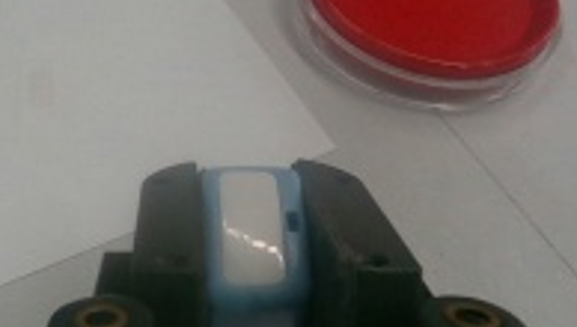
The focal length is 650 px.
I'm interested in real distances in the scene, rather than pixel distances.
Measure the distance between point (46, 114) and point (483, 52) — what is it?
12.3 centimetres

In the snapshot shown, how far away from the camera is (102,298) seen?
0.232ft

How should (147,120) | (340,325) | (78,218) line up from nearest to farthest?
(340,325)
(78,218)
(147,120)

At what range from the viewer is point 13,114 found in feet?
0.547

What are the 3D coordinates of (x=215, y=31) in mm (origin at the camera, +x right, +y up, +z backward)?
(-23, 40, -197)

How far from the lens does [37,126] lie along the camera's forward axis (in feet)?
0.544

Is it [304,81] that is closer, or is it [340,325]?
[340,325]

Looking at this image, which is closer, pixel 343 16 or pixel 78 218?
pixel 78 218

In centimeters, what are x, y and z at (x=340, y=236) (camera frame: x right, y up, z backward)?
(0.6, -0.9, -8.2)

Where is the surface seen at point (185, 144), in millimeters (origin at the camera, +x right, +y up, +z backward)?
(-28, 5, -171)

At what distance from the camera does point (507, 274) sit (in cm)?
16.6

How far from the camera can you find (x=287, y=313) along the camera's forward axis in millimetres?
87

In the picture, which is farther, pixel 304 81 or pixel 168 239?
pixel 304 81

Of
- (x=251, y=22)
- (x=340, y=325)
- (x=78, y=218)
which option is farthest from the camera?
(x=251, y=22)

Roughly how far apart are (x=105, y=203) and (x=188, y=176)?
0.067 metres

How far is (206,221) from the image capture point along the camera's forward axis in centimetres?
9.1

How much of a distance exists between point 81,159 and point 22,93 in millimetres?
28

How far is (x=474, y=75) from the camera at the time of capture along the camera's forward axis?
7.20 inches

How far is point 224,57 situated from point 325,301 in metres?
0.122

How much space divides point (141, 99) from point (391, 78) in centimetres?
6.9

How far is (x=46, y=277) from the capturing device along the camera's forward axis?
14.2cm

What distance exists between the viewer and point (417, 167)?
7.09 inches

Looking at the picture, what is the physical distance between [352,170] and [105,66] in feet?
0.248
